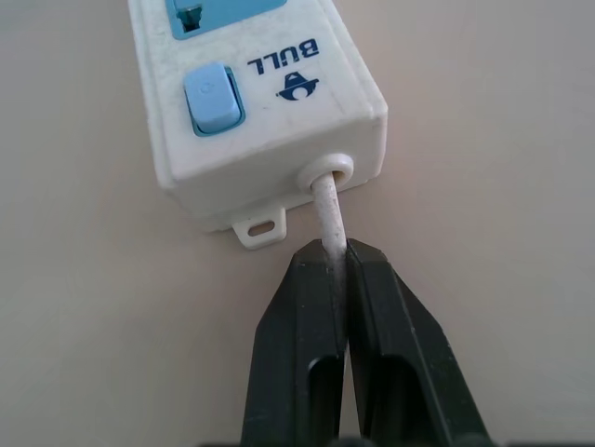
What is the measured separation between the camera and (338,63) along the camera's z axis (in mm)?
93

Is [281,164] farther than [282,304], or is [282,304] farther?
[281,164]

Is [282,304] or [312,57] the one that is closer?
[282,304]

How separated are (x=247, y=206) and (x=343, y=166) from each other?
29 millimetres

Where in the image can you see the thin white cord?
(327, 209)

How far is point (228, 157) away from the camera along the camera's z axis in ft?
0.288

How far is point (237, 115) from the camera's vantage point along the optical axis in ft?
0.298

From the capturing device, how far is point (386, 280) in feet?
0.236

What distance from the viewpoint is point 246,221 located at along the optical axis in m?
0.108

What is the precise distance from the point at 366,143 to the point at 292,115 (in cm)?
2.0

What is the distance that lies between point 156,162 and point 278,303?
0.163ft

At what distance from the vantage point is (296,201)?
0.111 m

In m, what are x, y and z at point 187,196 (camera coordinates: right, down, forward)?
(-0.028, -0.007, 0.094)

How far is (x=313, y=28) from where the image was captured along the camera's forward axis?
3.92 inches

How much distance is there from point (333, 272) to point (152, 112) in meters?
0.064

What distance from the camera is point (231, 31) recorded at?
0.104 meters

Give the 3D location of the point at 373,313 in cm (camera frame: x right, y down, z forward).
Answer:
(1.4, 1.6, 6.5)
